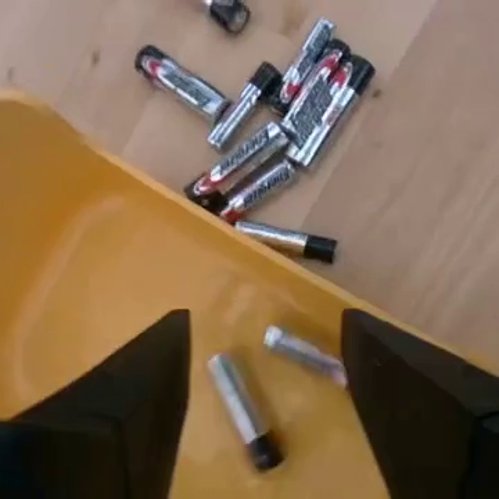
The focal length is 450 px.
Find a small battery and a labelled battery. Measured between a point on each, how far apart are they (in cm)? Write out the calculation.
Small battery: pixel (158, 68), depth: about 21.0 cm
Labelled battery: pixel (264, 83), depth: about 19.8 cm
Gap in the image plane: about 5.0 cm
Depth gap = 21.0 - 19.8 = 1.2 cm
Straight-line distance = sqrt(gap in the image plane^2 + depth gap^2) = sqrt(5.0^2 + 1.2^2) = 5.1 cm
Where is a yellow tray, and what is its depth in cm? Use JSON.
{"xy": [88, 251], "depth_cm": 22.0}
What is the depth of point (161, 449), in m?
0.086
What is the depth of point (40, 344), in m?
0.217
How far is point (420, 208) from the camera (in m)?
0.187
